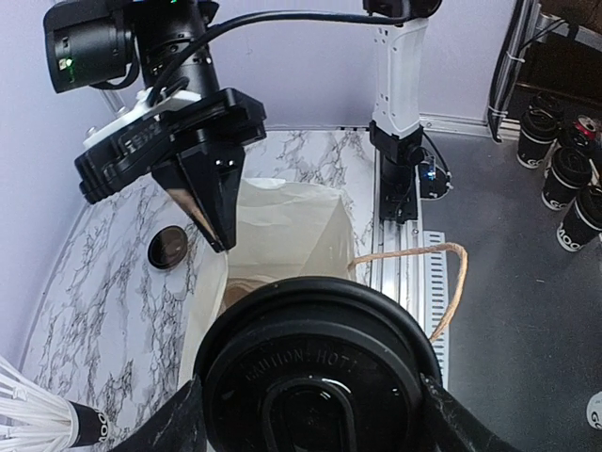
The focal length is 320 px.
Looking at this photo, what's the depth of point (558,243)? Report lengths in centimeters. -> It's 48 centimeters away.
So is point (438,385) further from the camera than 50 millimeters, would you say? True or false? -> true
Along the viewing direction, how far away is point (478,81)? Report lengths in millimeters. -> Estimated at 581 millimeters.
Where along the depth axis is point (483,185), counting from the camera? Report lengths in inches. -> Roughly 22 inches from the viewpoint.
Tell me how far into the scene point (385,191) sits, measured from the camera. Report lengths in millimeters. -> Point (385,191) sits about 577 millimeters away.
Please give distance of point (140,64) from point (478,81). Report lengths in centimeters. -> approx 67 centimeters
